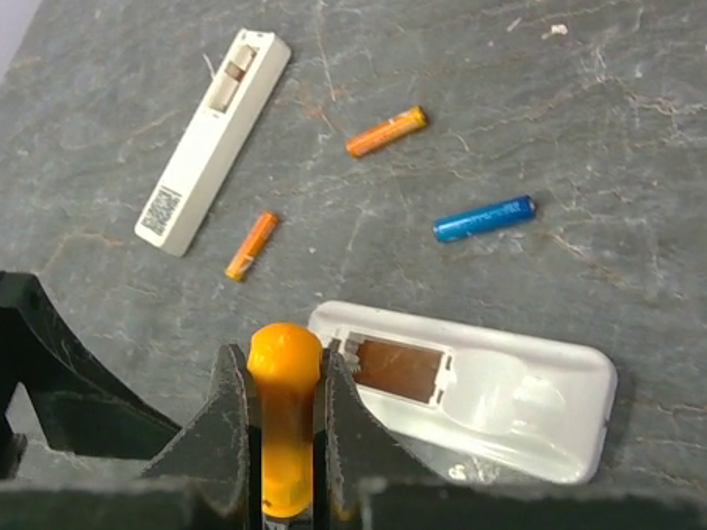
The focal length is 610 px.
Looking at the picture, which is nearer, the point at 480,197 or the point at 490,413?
the point at 490,413

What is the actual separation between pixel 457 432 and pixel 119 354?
0.783 ft

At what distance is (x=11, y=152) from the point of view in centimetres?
56.8

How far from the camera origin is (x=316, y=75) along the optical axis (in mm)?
369

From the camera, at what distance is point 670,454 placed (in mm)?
210

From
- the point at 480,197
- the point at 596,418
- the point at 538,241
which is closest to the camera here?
the point at 596,418

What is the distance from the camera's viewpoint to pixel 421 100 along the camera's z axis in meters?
0.319

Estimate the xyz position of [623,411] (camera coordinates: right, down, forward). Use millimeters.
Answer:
(95, 52, 222)

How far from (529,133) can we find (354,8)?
0.153 metres

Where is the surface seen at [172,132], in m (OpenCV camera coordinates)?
(-0.129, -0.095, 0.430)

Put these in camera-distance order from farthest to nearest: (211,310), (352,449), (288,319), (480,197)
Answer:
(211,310) > (288,319) > (480,197) > (352,449)

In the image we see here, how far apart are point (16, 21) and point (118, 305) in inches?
19.83

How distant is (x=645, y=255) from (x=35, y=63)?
60.6 cm

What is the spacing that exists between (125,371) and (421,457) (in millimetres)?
206

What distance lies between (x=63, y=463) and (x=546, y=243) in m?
0.319

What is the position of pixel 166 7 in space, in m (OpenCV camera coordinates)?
(-0.153, -0.212, 0.496)

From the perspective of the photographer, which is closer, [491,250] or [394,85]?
[491,250]

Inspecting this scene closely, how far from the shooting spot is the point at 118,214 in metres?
0.431

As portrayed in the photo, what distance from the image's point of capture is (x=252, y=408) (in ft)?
0.371

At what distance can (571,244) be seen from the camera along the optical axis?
0.253 meters

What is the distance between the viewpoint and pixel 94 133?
0.491 m

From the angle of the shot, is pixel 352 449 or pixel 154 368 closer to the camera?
pixel 352 449

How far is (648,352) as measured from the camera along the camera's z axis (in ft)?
0.736
